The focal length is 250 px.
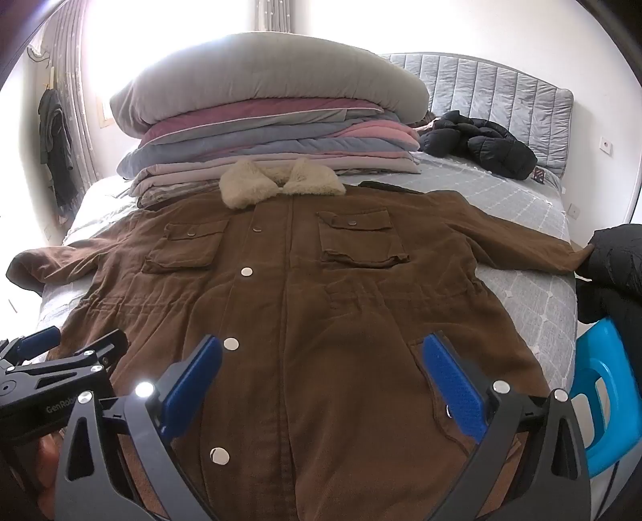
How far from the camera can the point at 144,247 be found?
348 mm

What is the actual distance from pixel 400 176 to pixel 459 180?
0.207m

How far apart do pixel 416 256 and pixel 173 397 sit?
318 mm

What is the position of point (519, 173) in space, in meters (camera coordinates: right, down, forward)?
(0.837, -0.410, 0.737)

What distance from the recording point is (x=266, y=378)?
19.1 cm

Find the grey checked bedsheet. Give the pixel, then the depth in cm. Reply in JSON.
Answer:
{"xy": [522, 297], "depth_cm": 26.4}

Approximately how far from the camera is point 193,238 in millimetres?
373

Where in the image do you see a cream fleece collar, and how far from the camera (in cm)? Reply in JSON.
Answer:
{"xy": [281, 182], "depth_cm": 51.6}

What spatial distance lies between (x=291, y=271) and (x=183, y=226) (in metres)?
0.251

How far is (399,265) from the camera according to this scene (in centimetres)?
30.3

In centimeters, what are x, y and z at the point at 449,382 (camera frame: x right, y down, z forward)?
(5.1, 4.6, 8.2)

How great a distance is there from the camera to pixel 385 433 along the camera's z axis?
0.144m

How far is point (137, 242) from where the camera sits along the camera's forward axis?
354 millimetres

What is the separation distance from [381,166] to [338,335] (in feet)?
1.859

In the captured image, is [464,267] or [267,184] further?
[267,184]

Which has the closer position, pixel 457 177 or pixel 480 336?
pixel 480 336

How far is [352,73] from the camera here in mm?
482

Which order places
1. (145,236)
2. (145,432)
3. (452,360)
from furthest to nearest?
(145,236), (452,360), (145,432)

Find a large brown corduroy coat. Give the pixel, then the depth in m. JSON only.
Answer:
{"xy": [321, 321], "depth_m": 0.233}

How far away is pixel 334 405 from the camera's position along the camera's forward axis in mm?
166
